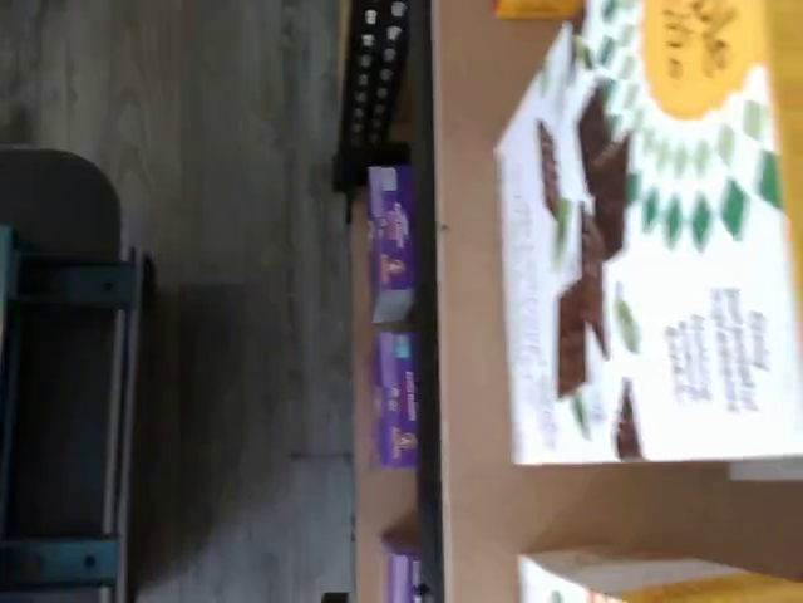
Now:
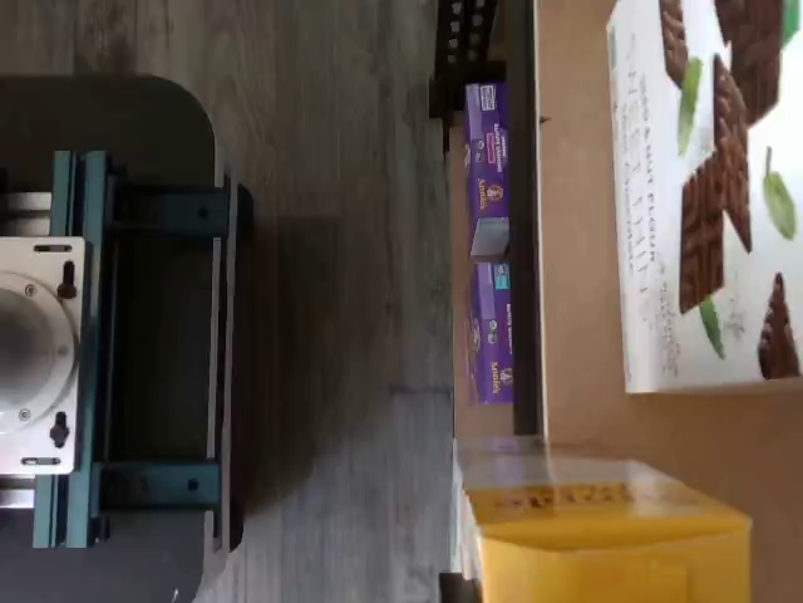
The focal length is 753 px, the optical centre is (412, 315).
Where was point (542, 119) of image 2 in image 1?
[443, 227]
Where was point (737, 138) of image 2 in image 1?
[596, 269]
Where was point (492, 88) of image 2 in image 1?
[393, 171]
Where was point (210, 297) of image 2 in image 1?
[113, 368]
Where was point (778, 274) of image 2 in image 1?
[624, 379]
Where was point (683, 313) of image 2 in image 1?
[558, 400]
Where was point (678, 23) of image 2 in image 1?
[552, 166]
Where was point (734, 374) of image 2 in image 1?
[596, 453]
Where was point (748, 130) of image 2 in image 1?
[603, 264]
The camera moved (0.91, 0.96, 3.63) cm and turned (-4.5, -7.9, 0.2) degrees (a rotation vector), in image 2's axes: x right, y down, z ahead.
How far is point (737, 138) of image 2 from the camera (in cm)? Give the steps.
Same point in image 1: (596, 269)
Lens distortion: small
Corrected for the turn = (596, 269) rotated by (4.5, 7.9, -0.2) degrees = (712, 205)
Parallax in y = 205 - 138 = 67 px
Pixels from centre = 205 - 315 = -110 px
Depth = (focal length · move down - pixels from centre · move ahead) / parallax = (753 · 0.96 - (-110) · 3.63) / 67 = (722.88 - (-399.3)) / 67 = 1122.18 / 67 = 16.7 cm
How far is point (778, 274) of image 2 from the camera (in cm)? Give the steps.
Same point in image 1: (624, 379)
Lens distortion: small
Corrected for the turn = (624, 379) rotated by (4.5, 7.9, -0.2) degrees = (741, 320)
Parallax in y = 320 - 274 = 46 px
Pixels from centre = 320 - 315 = 5 px
Depth = (focal length · move down - pixels from centre · move ahead) / parallax = (753 · 0.96 - 5 · 3.63) / 46 = (722.88 - 18.15) / 46 = 704.73 / 46 = 15.3 cm
